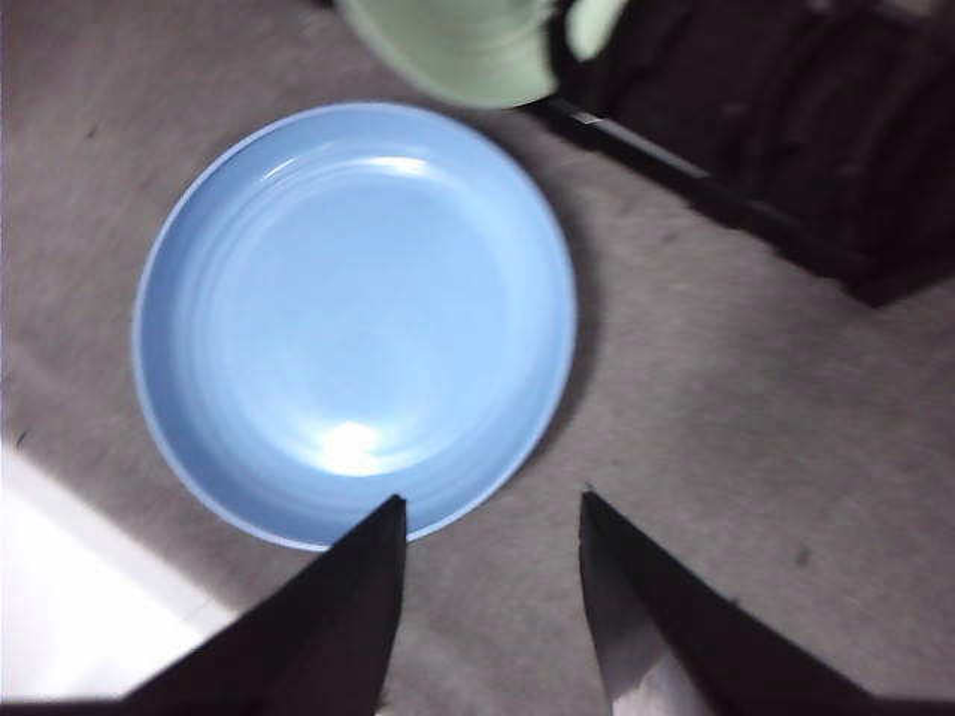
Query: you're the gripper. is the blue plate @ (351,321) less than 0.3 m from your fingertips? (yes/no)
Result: yes
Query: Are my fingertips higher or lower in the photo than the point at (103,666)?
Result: higher
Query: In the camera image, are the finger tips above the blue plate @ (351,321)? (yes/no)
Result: no
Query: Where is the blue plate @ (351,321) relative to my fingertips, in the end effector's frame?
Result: 0.067 m left, 0.030 m down, 0.204 m forward
